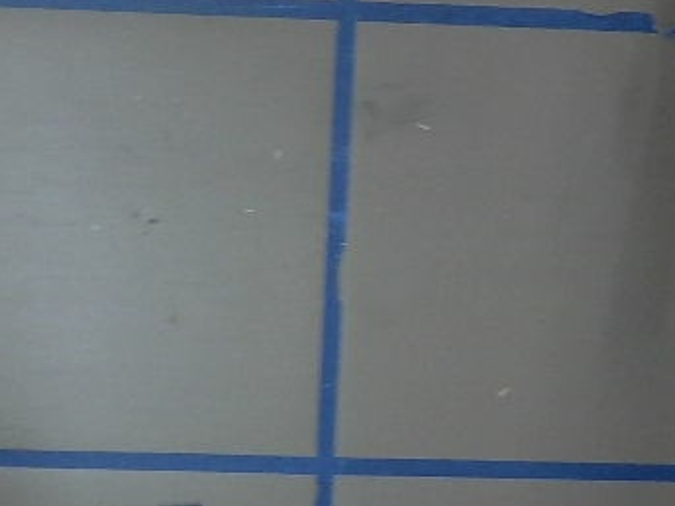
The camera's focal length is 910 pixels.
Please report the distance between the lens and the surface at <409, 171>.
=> Approximately 45.7 centimeters.
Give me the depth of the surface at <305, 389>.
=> Approximately 48.6 centimeters.
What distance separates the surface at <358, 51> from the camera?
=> Approximately 44.6 centimeters.
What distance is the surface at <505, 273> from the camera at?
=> Approximately 46.7 centimeters.
